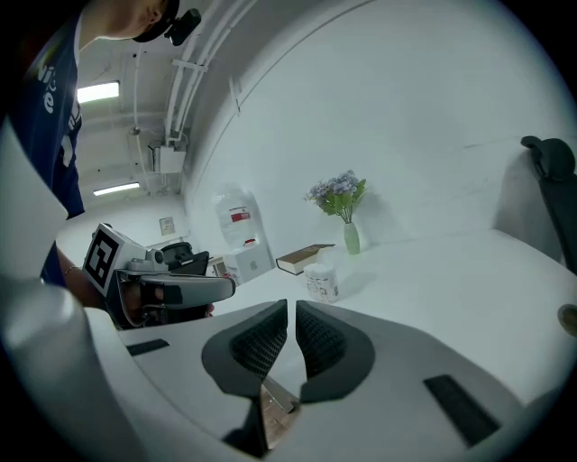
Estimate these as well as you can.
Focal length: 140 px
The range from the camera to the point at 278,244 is 1.043 meters.
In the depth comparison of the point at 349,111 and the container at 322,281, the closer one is the container at 322,281.
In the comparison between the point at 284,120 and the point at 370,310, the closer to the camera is the point at 370,310.
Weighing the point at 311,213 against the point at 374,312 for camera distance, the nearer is the point at 374,312.
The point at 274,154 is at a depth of 0.877 meters.
